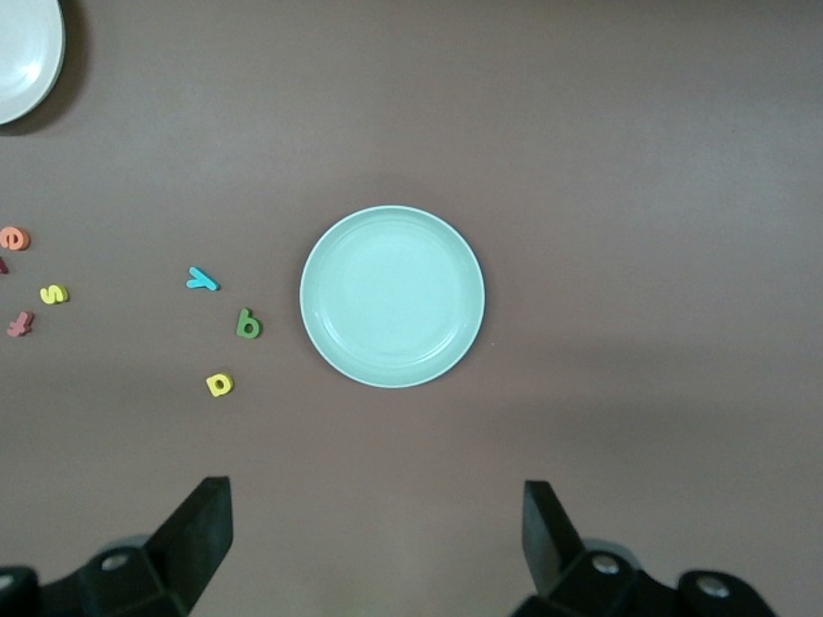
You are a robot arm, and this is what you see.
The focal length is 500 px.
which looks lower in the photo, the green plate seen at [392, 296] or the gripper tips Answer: the gripper tips
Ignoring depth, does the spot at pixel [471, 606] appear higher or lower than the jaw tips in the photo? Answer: lower
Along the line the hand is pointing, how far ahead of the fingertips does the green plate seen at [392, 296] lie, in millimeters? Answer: 399
